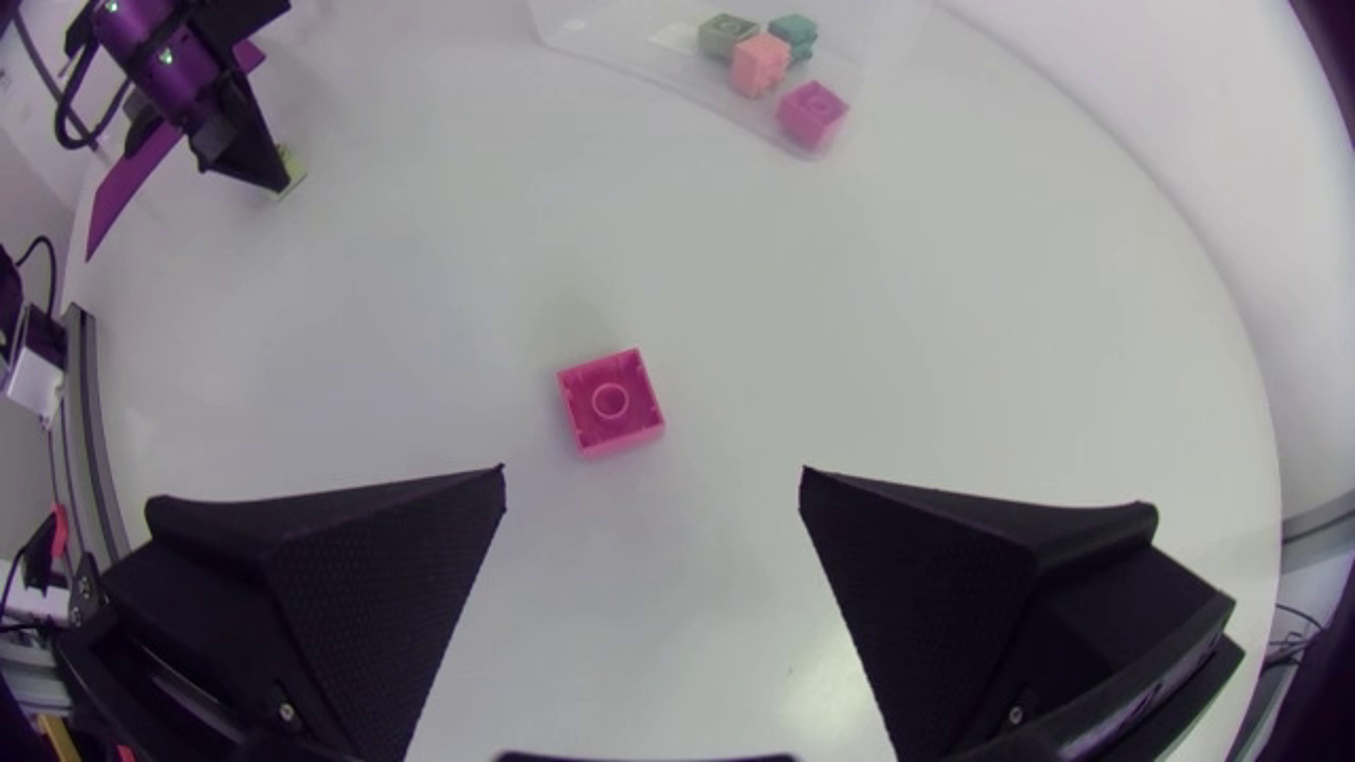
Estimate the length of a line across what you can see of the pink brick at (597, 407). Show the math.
Real size ≈ 3.2 cm
Edges: (568, 417), (651, 391)
Apparent size = √((651 − 568)² + (417 − 391)²) = 87 px
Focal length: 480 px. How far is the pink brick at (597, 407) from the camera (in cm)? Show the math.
Depth = focal length × real size ÷ apparent size = 480 × 3.2 ÷ 87 = 17.7 cm
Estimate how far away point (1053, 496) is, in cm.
17.7
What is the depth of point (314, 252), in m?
0.22
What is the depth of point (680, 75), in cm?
27.6
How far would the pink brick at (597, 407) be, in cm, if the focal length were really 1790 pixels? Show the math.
Depth = focal length × real size ÷ apparent size = 1790 × 3.2 ÷ 87 = 65.8 cm
